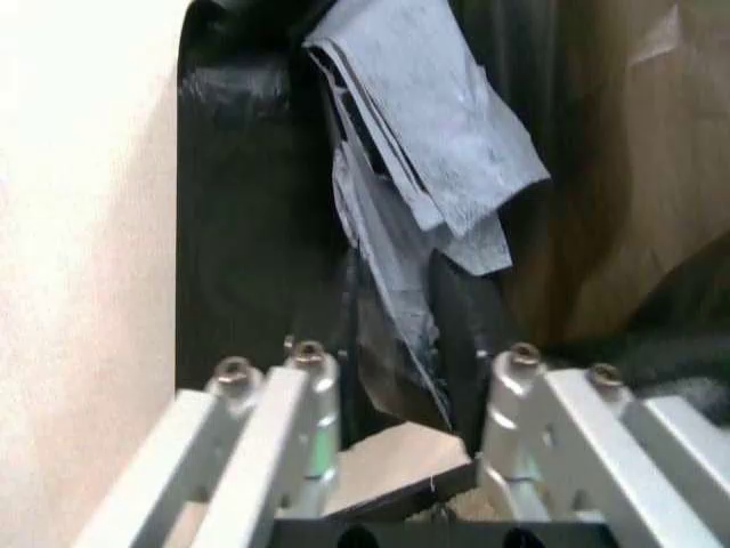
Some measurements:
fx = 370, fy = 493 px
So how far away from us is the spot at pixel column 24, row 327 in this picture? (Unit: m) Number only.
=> 0.244
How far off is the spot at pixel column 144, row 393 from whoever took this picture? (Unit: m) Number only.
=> 0.302
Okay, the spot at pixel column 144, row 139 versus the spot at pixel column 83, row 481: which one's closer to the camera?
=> spot at pixel column 144, row 139
